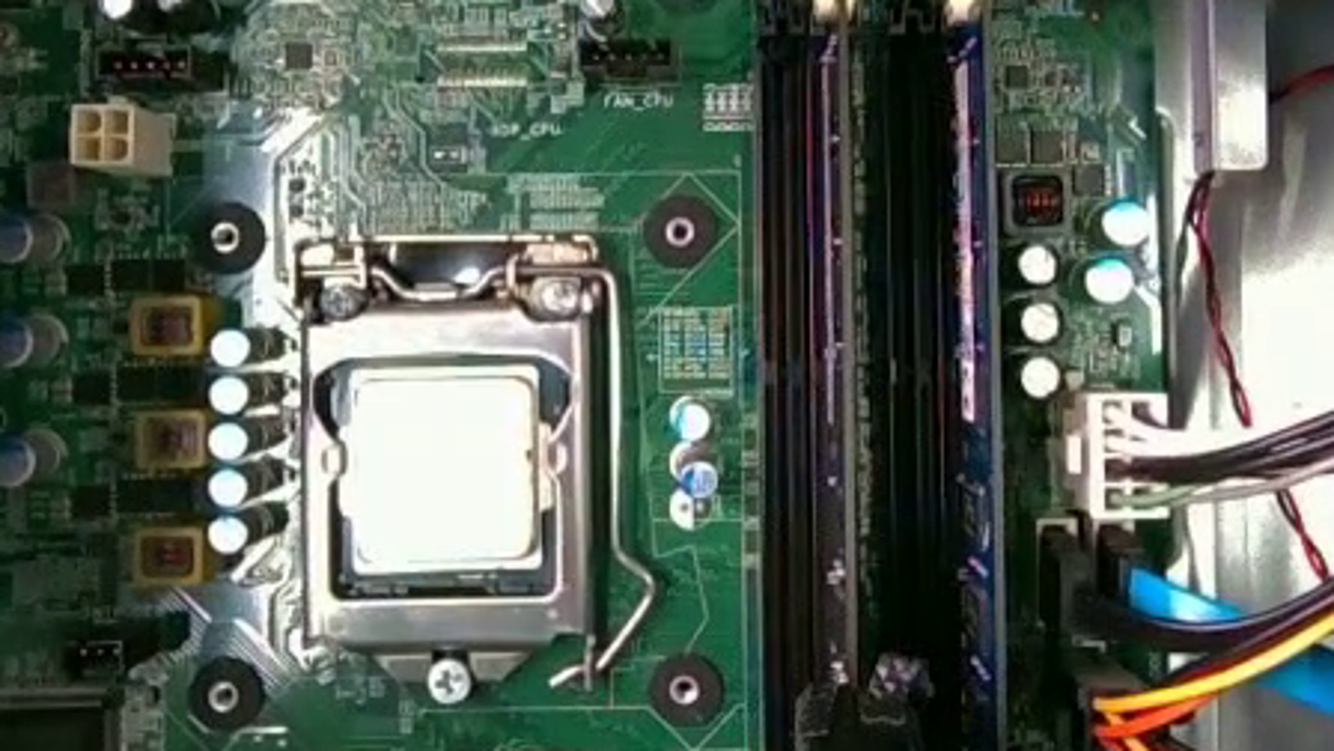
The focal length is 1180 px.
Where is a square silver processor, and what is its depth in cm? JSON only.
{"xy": [442, 439], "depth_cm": 18.9}
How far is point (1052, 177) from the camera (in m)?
0.192
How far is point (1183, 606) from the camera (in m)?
0.162
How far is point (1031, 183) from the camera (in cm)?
19.2
